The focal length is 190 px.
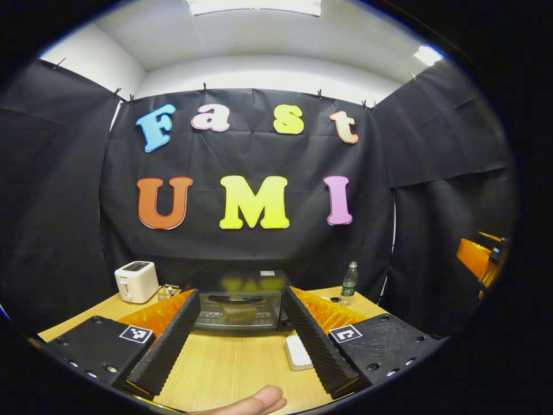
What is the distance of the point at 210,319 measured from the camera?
1.354ft

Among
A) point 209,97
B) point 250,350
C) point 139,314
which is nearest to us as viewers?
point 139,314

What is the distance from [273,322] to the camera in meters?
0.431

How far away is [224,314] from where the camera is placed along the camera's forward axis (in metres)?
0.418

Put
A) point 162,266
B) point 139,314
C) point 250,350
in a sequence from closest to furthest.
1. point 139,314
2. point 250,350
3. point 162,266

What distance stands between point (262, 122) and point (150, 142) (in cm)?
63.3

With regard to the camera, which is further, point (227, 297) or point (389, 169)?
point (389, 169)

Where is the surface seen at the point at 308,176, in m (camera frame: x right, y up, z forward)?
(0.169, 0.183, 0.935)

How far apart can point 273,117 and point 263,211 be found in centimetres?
60.6

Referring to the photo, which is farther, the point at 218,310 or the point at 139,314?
the point at 218,310

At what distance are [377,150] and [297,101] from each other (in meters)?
0.592

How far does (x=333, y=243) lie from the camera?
90.9 centimetres

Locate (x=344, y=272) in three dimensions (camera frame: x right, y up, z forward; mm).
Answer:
(386, -391, 902)

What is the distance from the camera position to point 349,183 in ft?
3.051

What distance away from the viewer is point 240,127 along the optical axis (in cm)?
88.8

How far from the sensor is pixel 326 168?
94.9 cm

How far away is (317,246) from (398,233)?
1.643 ft

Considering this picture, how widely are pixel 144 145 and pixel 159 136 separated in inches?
3.99

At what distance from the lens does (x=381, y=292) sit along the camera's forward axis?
2.999ft

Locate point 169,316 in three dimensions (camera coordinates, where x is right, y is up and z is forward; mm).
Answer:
(-62, -77, 79)

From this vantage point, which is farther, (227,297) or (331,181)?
(331,181)

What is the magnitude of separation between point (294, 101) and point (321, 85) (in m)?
0.377

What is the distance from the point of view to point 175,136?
2.635ft
